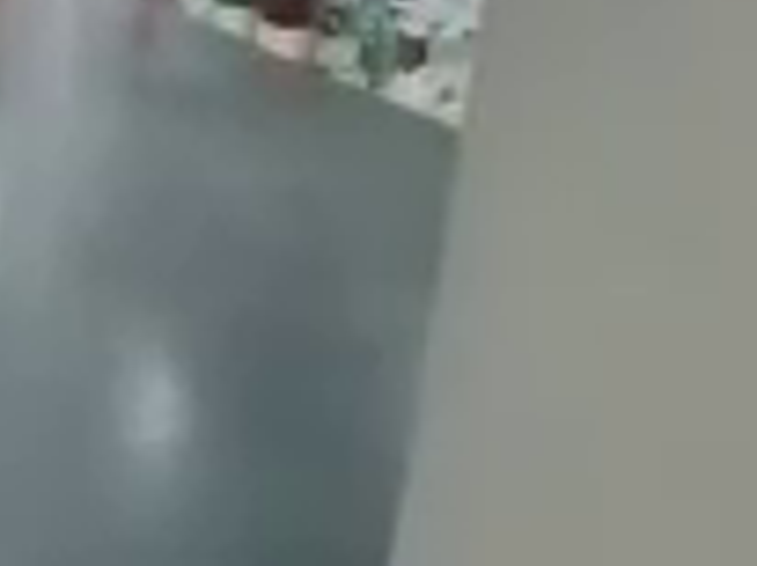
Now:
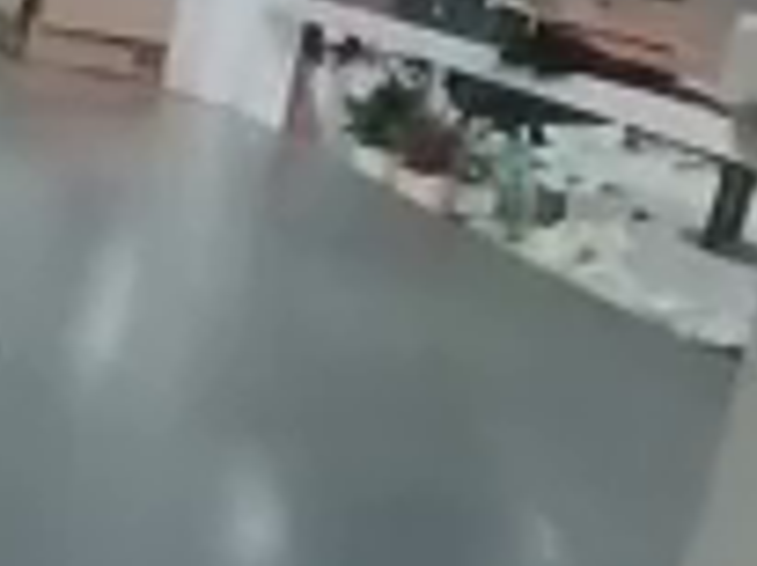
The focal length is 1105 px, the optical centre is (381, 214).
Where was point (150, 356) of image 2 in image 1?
[22, 233]
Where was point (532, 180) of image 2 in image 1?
[394, 28]
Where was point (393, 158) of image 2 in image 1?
[253, 14]
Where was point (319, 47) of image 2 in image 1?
out of view
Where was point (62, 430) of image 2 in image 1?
out of view
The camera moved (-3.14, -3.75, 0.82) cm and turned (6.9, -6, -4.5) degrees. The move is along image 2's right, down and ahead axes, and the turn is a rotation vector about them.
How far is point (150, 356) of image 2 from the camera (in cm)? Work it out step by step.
In image 1: (22, 233)
Lens distortion: too large to triangulate
Depth by eye ≈ 105.8 cm
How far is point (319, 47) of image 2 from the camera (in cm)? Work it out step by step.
In image 1: out of view, so can't triangulate
Depth by eye ≈ 280.6 cm
